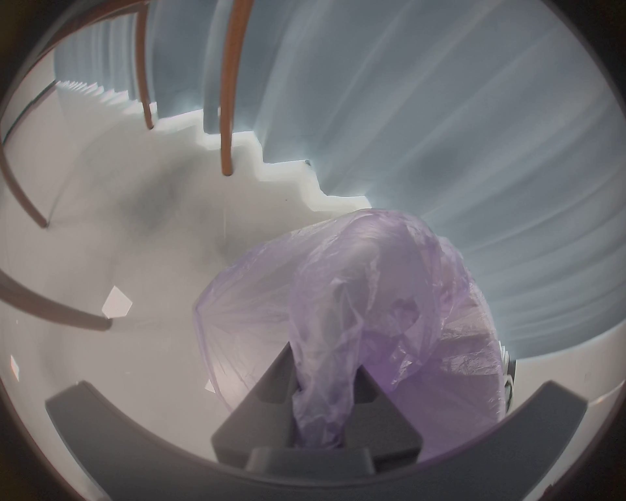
Taking depth into account, the spot at <186, 281> and the spot at <305, 155> are 0.415 m apart.
Taking depth into account, the spot at <177, 294> and the spot at <351, 180> are 0.461 m apart.
Taking depth into account, the spot at <411, 115> and the spot at <323, 116> are 0.184 m apart.
The spot at <305, 155> is at a depth of 0.413 m.
In camera coordinates, the spot at <186, 281> has a depth of 0.289 m.
The spot at <323, 116> appears at a camera distance of 0.310 m.
Between the spot at <282, 112> and the spot at <351, 180>, the one that comes first in depth is the spot at <282, 112>.
